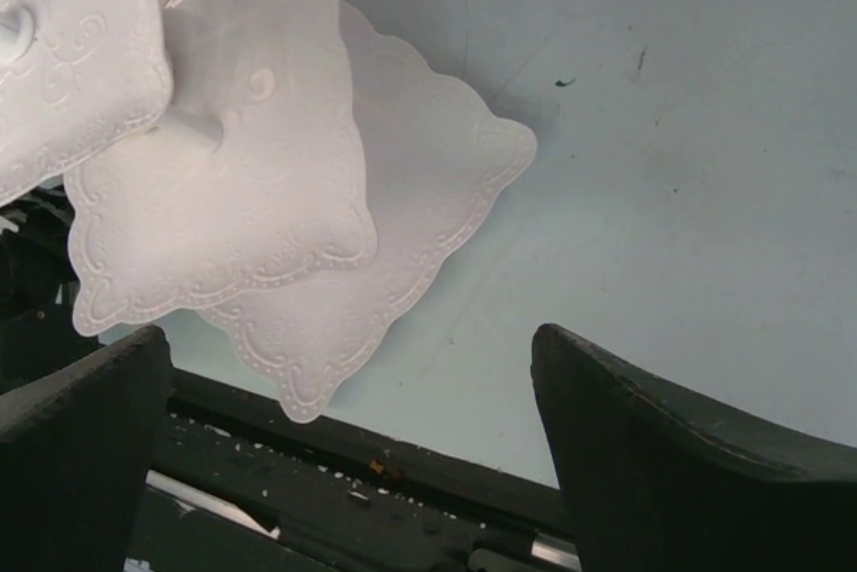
To reach the stand at <168, 160>, which way would the black base rail at <340, 467> need to slide across the image, right or left?
Answer:
left
If the robot picked up the black base rail at <340, 467>, which way would it have to carry it in the image to reach the stand at <168, 160>, down or up?
Answer:
up
